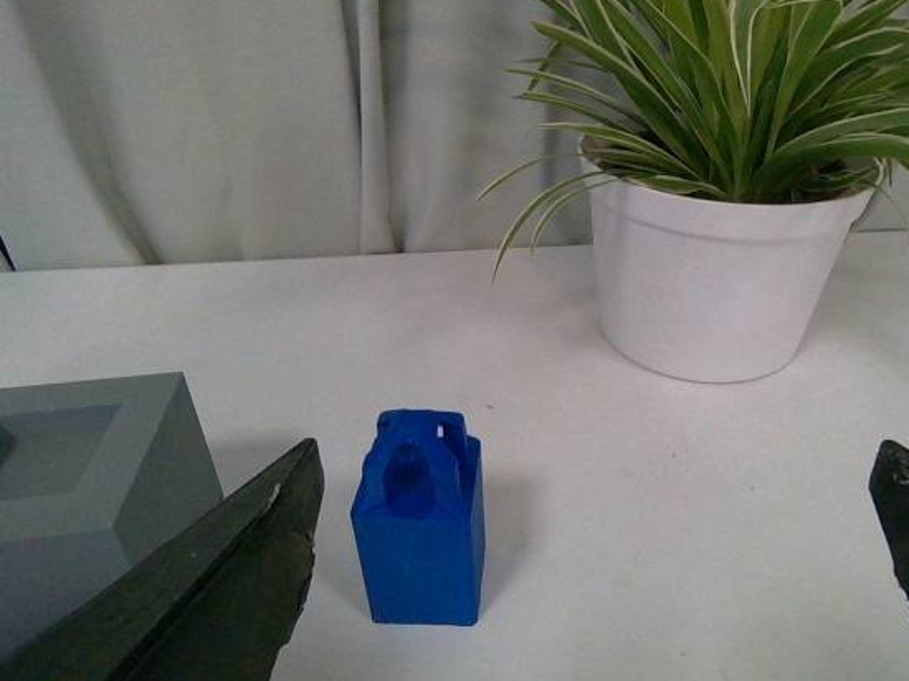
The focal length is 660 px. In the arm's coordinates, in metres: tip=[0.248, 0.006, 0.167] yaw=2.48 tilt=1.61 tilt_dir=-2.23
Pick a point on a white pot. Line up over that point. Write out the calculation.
White pot: at (719, 283)
Going straight down, the gripper lands: below the picture
Offset right in the picture ≈ 0.098 m
Offset up in the picture ≈ 0.261 m
Picture right, in the arm's axes = (cos(yaw), sin(yaw)) = (cos(2.48), sin(2.48)) = (-0.789, 0.614)
Picture up, in the arm's axes = (-sin(yaw), cos(yaw)) = (-0.614, -0.789)
Move = offset right × picture right + offset up × picture up = 0.098 × (-0.789, 0.614) + 0.261 × (-0.614, -0.789) = (-0.238, -0.146) m
Goal = tip + move = (0.248, 0.006) + (-0.238, -0.146) = (0.010, -0.140) m
Distance to move = √((-0.238)² + (-0.146)²) = 0.279 m
Lined up before the move (within 0.02 m)? 0.279 ≥ 0.02, so no
